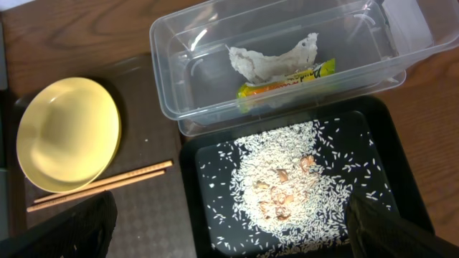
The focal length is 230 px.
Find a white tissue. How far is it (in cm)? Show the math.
Position in the image: (257, 67)
Opposite edges: (233, 67), (316, 52)
Span in pixels = sqrt((316 - 233)^2 + (67 - 52)^2) = 84 px
Actual span ≈ 11.7 cm
Depth = focal length * actual span / span in pixels = 230 * 11.7 / 84 = 32.0 cm
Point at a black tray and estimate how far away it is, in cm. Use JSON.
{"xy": [367, 125], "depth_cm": 32.0}
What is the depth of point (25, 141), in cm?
38.3
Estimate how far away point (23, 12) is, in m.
0.456
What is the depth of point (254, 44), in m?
0.366
